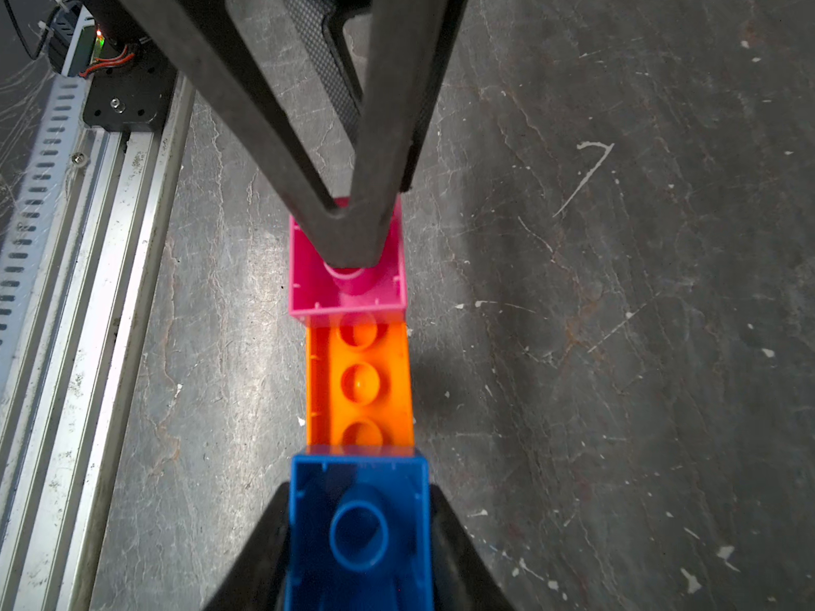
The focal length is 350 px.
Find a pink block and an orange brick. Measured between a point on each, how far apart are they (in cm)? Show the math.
Pink block: pixel (329, 293), depth ≈ 10.5 cm
Orange brick: pixel (360, 412), depth ≈ 10.4 cm
Difference across the image ≈ 3.4 cm
Depth difference = 10.5 - 10.4 = 0.1 cm
Total distance = √(difference across the image² + depth difference²) = √(3.4² + 0.1²) = 3.4 cm
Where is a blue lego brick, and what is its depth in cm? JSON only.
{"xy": [360, 503], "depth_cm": 7.9}
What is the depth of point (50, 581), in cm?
22.9
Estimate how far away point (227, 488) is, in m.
0.229
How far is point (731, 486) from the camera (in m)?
0.200
